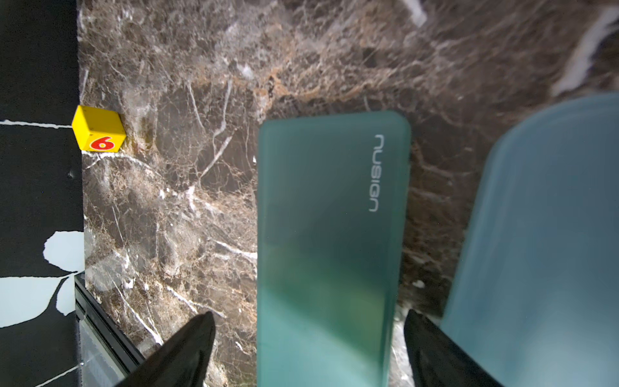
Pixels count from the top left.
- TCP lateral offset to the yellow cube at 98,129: Left: 19.5 cm.
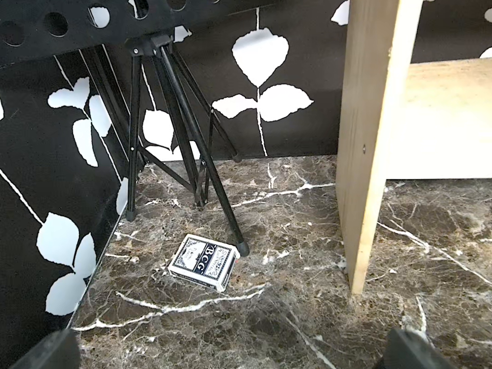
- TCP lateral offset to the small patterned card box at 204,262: Left: 4.6 cm.
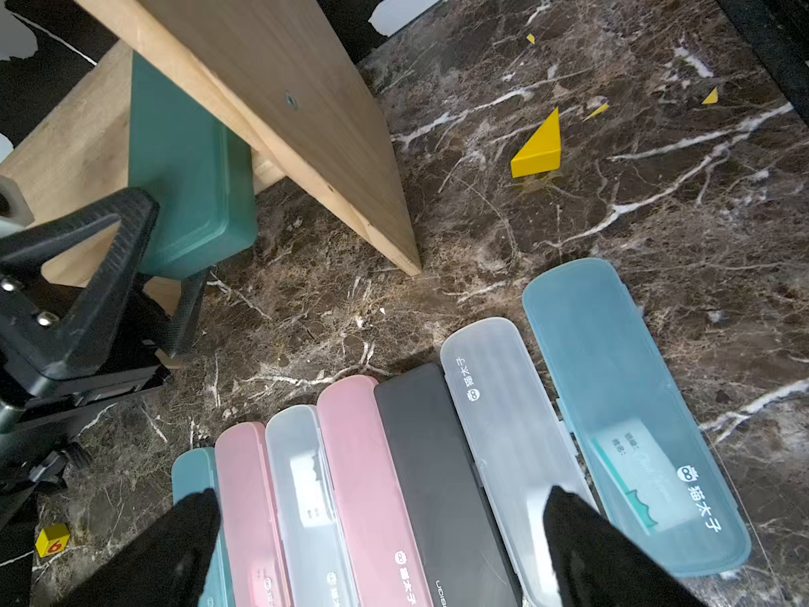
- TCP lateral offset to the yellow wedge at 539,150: Right: 14.4 cm.
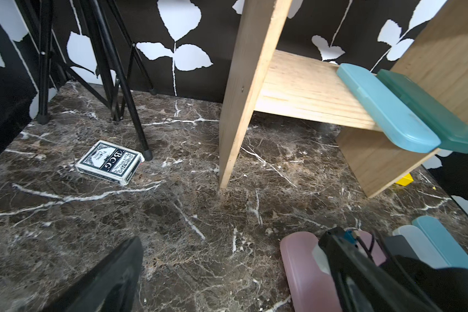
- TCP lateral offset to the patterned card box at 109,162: Left: 24.6 cm.
